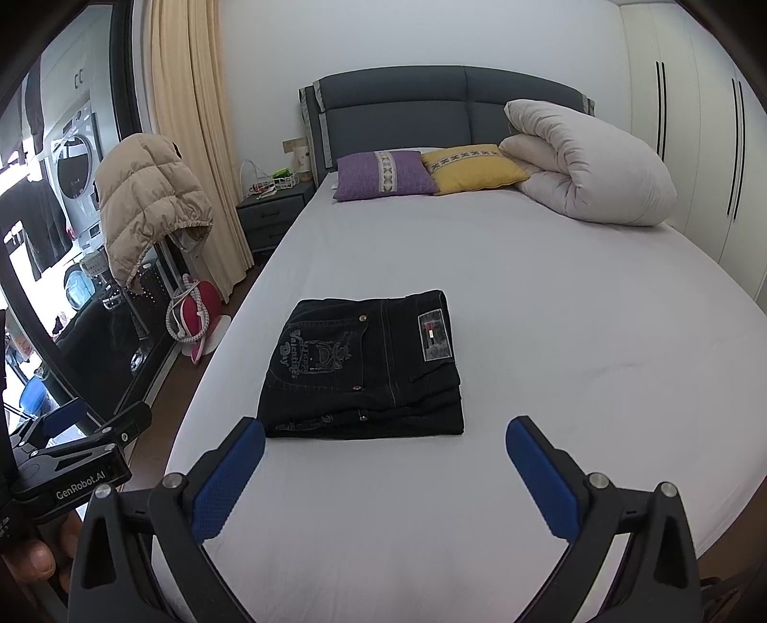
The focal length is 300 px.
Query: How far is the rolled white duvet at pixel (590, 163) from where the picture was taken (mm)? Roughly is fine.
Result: 652
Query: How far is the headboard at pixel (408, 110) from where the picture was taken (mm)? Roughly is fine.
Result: 1459
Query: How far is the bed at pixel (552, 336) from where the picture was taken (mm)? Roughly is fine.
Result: 412
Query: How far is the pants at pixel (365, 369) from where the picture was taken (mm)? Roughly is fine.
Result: 383
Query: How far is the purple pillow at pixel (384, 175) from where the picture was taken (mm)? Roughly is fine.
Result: 1084
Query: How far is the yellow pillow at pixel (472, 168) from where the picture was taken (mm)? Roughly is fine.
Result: 1060
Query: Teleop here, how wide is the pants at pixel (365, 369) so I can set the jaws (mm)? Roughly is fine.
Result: 263
